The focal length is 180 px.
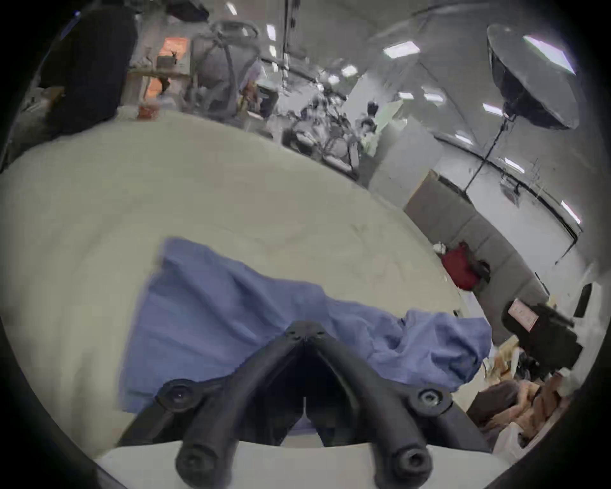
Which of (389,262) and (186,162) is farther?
(389,262)

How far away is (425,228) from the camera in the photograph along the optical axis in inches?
37.12

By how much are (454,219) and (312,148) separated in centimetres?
288.0

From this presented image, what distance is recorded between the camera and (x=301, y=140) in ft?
9.645

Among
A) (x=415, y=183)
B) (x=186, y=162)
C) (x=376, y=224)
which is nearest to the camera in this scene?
(x=186, y=162)

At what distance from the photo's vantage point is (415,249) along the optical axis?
0.658 metres

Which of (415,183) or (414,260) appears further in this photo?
(415,183)

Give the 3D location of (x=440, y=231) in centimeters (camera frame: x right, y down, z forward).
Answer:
(78.0, -7.9, 86.2)

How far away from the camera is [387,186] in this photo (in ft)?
9.353

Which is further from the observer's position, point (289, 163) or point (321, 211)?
point (289, 163)

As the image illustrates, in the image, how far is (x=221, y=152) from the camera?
1.431ft

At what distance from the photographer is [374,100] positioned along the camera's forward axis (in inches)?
148.04

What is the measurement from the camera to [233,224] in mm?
253

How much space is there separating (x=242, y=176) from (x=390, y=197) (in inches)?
124.09

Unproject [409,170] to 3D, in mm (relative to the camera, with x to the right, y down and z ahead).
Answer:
(1774, -1287, 2625)

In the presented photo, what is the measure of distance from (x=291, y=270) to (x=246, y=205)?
0.149 metres

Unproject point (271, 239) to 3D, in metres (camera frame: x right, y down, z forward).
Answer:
(-0.052, -0.009, 0.271)

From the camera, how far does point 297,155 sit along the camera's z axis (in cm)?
85.2

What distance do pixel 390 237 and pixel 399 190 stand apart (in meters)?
2.829

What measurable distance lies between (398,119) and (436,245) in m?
2.778

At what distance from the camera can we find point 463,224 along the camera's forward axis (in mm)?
746

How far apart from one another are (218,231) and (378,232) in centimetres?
46.6

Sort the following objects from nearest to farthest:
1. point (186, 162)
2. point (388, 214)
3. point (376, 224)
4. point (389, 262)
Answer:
point (186, 162)
point (389, 262)
point (376, 224)
point (388, 214)
